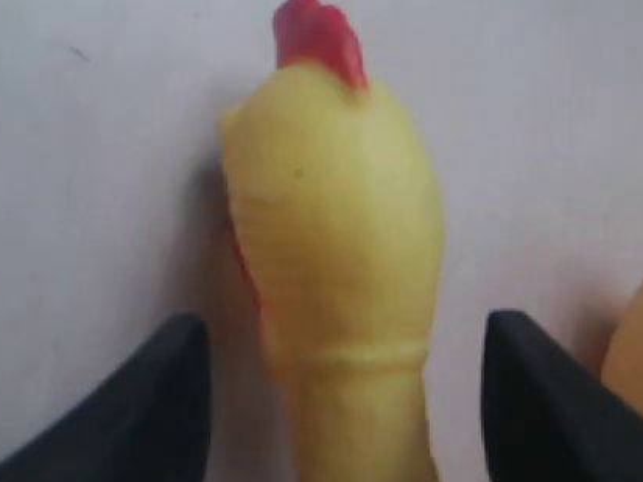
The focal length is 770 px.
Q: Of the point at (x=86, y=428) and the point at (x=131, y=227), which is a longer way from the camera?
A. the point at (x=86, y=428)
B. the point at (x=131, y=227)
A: B.
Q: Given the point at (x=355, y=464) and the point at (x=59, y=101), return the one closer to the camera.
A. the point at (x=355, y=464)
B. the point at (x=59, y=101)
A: A.
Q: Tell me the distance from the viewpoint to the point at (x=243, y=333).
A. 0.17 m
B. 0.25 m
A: A.
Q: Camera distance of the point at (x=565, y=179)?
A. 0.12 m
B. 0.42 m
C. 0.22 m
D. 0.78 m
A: C.
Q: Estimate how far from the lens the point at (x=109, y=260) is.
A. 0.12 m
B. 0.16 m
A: B.
